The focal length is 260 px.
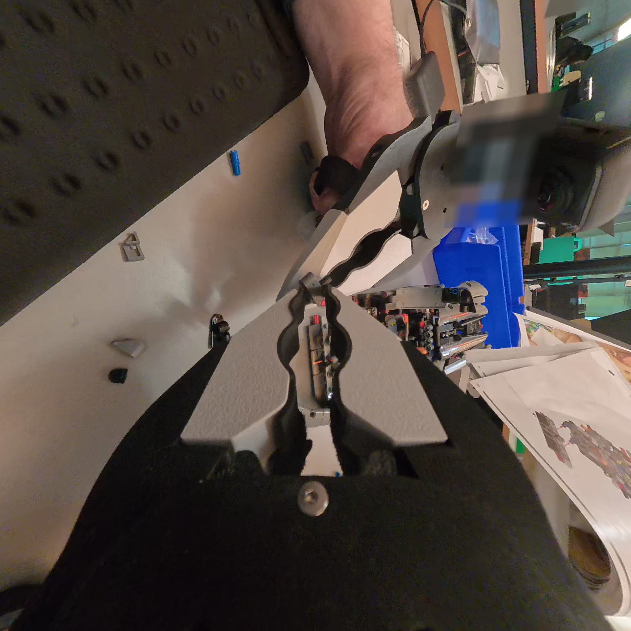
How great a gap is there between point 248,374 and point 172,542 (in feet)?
0.14

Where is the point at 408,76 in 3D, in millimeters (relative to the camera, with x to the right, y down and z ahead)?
(133, -342, 379)

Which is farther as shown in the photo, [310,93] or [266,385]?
[310,93]

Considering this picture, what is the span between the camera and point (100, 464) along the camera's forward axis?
142 millimetres

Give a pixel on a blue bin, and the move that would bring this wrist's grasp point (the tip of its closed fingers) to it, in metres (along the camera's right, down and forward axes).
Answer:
[478, 273], offset (0.275, -0.057, 0.296)

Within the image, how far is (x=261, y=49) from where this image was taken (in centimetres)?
18.9

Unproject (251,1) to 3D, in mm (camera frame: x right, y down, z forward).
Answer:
(-44, -217, 183)

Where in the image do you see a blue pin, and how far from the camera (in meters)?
(235,163), 0.192 meters

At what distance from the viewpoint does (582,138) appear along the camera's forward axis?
0.12 m

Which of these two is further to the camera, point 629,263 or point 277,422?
point 629,263

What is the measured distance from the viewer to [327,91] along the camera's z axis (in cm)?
21.4

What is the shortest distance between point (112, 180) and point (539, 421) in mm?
359

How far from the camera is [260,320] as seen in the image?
10.4cm

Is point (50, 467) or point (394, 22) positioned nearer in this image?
point (50, 467)

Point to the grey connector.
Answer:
[310,281]

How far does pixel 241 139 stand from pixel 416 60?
1.360 feet

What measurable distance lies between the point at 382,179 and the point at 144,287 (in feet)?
0.50

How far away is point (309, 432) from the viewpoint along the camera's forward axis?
255mm

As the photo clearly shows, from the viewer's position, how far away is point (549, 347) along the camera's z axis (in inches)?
12.95

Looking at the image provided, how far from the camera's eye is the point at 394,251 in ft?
0.60
